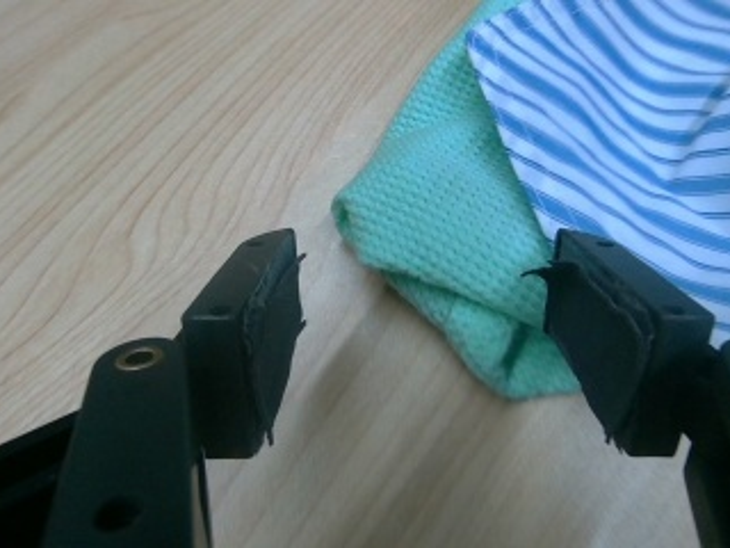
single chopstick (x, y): single chopstick not visible
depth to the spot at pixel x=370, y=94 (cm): 15.8
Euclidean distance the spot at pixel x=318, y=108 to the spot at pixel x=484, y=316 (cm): 8.8
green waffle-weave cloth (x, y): x=425, y=245
